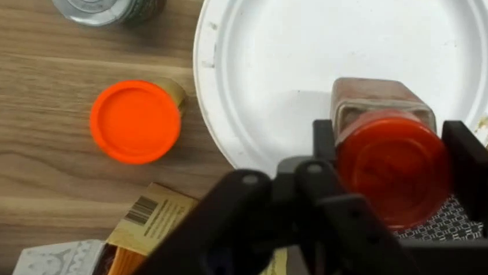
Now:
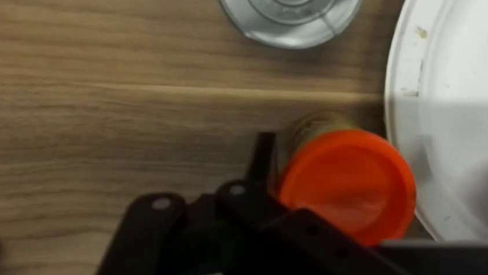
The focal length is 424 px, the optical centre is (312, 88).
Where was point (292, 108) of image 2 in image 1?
[142, 76]
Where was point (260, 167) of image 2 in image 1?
on the gripper
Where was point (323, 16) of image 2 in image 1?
[109, 8]
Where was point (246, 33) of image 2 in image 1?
[66, 16]
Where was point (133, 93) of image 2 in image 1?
[38, 61]
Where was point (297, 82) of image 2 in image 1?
[145, 58]
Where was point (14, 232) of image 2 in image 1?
out of view
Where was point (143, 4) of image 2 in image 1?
[45, 5]
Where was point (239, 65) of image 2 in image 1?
[106, 45]
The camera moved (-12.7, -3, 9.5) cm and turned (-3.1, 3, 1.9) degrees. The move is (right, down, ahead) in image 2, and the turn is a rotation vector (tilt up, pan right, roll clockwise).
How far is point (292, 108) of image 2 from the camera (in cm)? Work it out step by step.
Same point in image 1: (142, 76)
Lens distortion: small
With the camera's turn undone = (142, 76) rotated by (3.1, -3, -1.9) degrees = (114, 59)
Disparity in x = 114 - 292 = -178 px
Pixels from centre = 114 - 312 = -198 px
Depth = (focal length * move right - pixels from centre * move ahead) / disparity = (424 * (-12.7) - (-198) * 9.5) / (-178) = (-5384.8 - (-1881)) / (-178) = -3503.8 / (-178) = 19.7 cm
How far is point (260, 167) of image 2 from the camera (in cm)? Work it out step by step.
Same point in image 1: it moves with the camera, so can't triangulate
Depth by eye ≈ 12.9 cm
